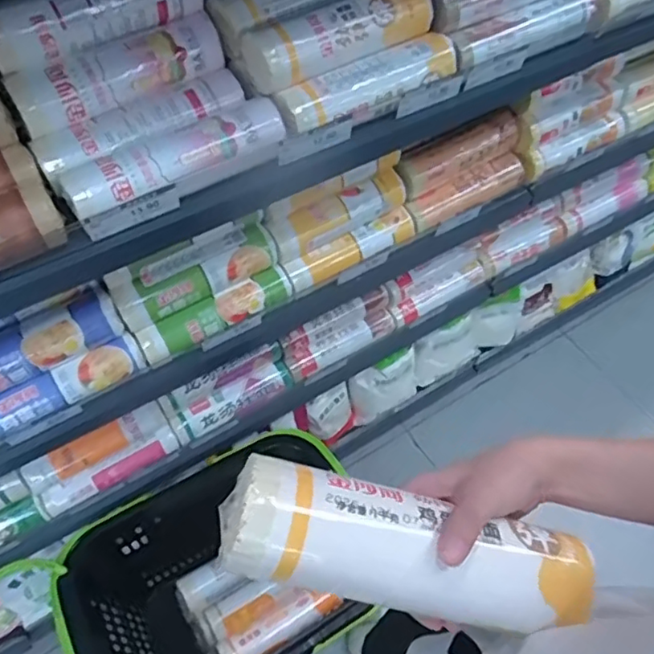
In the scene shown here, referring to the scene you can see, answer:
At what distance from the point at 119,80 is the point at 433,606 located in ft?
1.967

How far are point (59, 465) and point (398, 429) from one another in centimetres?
89.3

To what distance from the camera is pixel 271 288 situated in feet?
2.964

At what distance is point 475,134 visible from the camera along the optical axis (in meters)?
1.012

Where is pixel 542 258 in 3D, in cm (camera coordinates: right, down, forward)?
(50.7, -16.1, 139.1)

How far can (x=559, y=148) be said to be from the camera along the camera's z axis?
1078 mm

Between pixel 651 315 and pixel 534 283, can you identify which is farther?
pixel 651 315

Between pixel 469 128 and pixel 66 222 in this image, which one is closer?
pixel 66 222

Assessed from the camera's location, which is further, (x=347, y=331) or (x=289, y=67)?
(x=347, y=331)

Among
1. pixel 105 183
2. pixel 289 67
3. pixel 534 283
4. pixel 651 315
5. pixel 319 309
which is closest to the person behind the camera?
pixel 105 183

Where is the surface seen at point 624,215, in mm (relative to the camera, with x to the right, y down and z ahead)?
(798, -298, 1587)

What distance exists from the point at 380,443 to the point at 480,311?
0.443 m

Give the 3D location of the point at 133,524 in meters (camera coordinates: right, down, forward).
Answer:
(-0.367, 0.374, 1.124)

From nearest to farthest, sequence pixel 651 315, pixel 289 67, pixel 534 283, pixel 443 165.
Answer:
pixel 289 67
pixel 443 165
pixel 534 283
pixel 651 315

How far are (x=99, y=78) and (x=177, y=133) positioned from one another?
4.07 inches

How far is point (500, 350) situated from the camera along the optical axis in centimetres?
163.0

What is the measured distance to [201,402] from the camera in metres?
1.102

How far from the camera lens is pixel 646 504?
0.408 metres

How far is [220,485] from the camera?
1.206 m

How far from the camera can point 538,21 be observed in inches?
30.67

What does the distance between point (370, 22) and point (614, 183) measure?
0.988 metres

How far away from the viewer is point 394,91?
714mm

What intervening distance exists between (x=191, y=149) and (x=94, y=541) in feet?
2.601
